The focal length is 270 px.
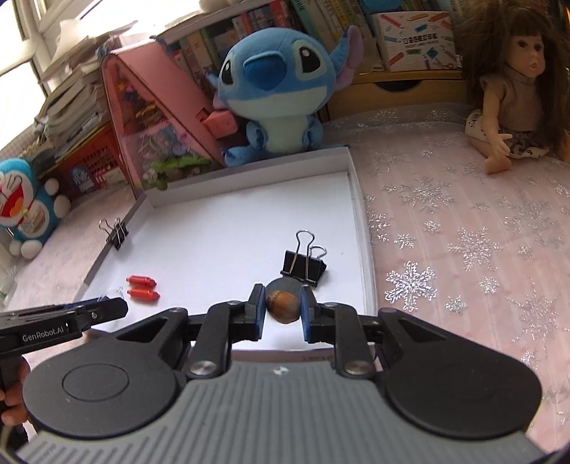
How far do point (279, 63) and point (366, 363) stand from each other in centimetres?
28.4

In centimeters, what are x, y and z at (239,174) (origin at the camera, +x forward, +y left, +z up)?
(33.0, 5.5, 6.7)

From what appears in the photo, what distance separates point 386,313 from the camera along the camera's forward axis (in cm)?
8.5

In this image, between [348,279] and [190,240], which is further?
[190,240]

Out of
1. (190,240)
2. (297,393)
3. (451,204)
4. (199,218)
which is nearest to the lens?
(297,393)

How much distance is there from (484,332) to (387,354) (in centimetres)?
13.2

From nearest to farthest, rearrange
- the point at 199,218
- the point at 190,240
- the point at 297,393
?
1. the point at 297,393
2. the point at 190,240
3. the point at 199,218

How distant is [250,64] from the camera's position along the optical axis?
251 mm

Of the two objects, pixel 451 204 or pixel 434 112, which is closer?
pixel 451 204

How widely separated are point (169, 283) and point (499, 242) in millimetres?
325

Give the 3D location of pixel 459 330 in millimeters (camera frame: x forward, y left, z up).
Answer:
(146, -124, -72)

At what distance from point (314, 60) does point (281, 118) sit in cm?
8.3

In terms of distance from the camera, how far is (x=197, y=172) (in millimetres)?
368

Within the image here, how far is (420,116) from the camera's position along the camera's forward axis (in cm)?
33.6

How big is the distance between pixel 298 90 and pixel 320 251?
179 millimetres

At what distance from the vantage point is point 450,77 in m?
0.299

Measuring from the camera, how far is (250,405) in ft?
0.146

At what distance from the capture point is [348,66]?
11.97 inches

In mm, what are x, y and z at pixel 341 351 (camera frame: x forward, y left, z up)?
(64, -16, -33)

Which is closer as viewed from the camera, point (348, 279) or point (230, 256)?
point (348, 279)

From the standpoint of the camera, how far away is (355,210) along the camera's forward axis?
252 millimetres

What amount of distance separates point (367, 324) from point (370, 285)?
0.280 feet

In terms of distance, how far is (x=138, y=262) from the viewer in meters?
0.293
